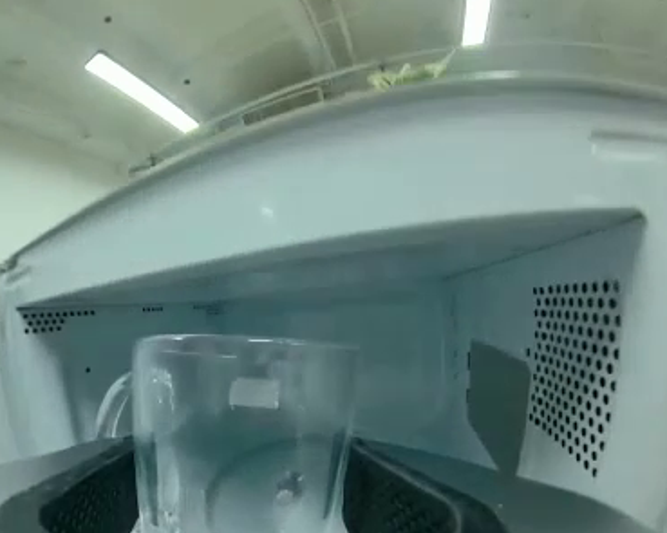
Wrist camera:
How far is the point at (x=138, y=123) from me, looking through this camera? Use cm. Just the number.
263.1
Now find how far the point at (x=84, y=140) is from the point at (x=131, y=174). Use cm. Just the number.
113.8
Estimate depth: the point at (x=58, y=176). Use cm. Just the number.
203.7
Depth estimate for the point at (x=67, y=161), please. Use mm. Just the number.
2157
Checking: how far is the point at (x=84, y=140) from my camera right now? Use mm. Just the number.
2052
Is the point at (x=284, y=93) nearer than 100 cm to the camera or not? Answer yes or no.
No.
